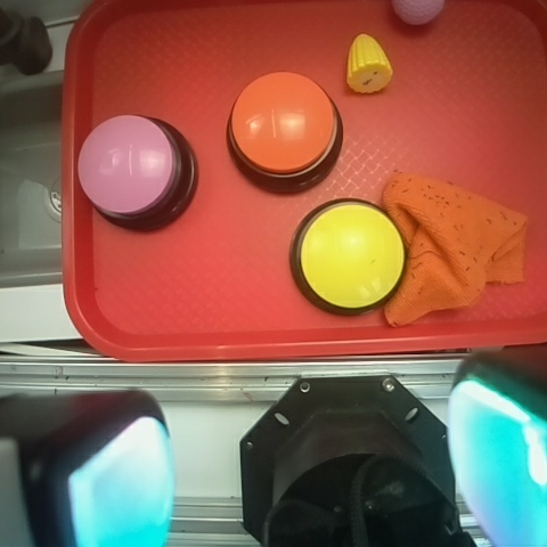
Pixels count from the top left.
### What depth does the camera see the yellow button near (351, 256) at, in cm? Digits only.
25.7

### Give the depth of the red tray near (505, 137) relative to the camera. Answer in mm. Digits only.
294

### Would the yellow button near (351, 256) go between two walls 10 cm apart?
yep

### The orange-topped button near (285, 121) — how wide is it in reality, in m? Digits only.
0.074

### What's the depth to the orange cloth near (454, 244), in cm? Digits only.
25.2

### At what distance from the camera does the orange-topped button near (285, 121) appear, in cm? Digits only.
25.9

